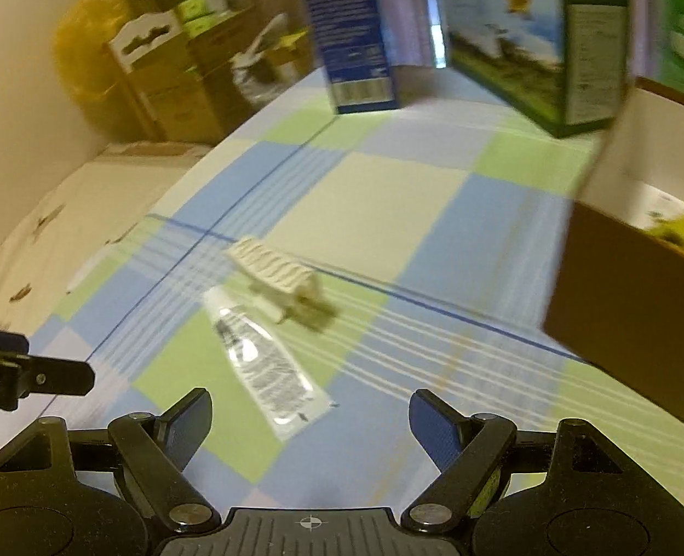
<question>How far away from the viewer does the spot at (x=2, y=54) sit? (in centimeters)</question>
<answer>The depth is 96.0 centimeters.</answer>
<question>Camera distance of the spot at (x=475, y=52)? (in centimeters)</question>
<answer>The camera is 50.7 centimeters from the spot at (x=475, y=52).</answer>
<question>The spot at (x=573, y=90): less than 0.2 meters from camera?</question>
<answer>no</answer>
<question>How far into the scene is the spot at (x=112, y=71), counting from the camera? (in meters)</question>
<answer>The spot at (x=112, y=71) sits about 1.192 meters away.</answer>
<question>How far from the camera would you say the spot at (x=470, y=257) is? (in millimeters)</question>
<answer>Roughly 329 millimeters from the viewpoint.</answer>
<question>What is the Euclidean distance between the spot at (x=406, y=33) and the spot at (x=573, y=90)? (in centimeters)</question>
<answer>I get 33.2 centimeters.</answer>
